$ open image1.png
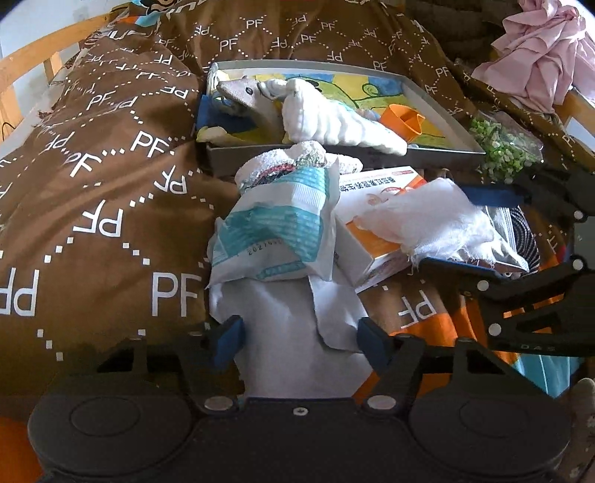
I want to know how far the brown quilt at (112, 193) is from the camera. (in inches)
6.1 in
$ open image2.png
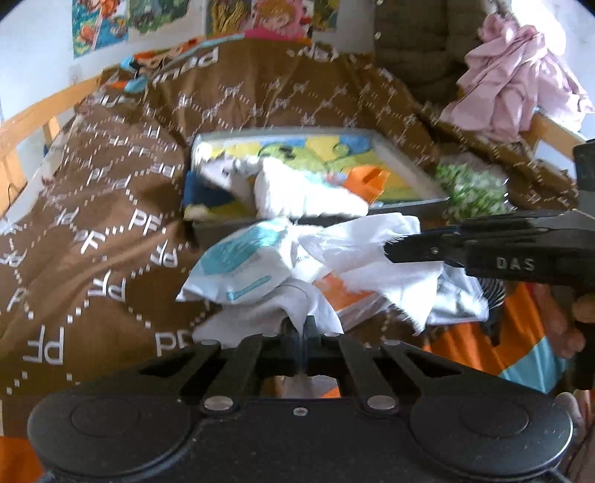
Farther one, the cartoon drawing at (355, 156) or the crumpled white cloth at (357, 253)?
the cartoon drawing
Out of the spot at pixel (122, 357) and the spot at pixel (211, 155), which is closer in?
the spot at pixel (122, 357)
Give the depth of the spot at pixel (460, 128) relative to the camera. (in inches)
21.5 in
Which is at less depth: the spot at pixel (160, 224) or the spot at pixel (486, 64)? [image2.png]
the spot at pixel (160, 224)
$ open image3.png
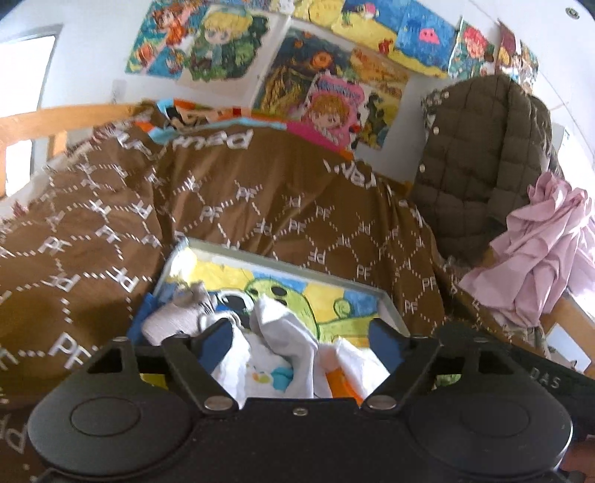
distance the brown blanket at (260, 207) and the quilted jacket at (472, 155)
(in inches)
26.2 in
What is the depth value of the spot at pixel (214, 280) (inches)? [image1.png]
6.1 in
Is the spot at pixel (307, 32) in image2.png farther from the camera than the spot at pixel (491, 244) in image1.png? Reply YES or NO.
YES
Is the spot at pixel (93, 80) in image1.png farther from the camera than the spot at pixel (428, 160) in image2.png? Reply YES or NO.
NO
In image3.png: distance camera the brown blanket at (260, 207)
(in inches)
19.6 in
